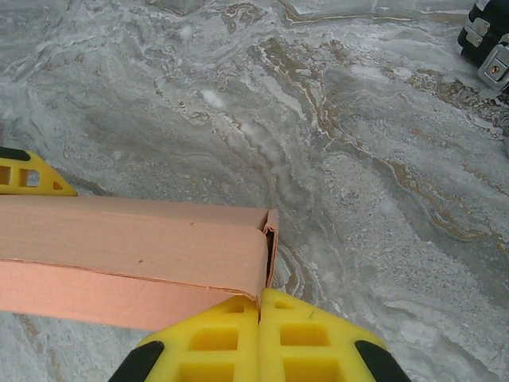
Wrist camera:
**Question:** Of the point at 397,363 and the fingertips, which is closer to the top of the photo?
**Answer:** The fingertips are nearer the top of the photo than the point at 397,363.

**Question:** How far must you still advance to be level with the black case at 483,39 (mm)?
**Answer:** Around 207mm forward.

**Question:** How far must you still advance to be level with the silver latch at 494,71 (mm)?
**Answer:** Around 194mm forward.

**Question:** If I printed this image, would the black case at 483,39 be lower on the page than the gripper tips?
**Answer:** No.

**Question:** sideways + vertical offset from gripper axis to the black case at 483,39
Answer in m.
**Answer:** Move the gripper 0.18m right and 0.08m up.

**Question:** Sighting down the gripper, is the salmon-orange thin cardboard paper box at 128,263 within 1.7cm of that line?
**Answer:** no

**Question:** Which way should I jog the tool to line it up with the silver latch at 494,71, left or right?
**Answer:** The answer is right.

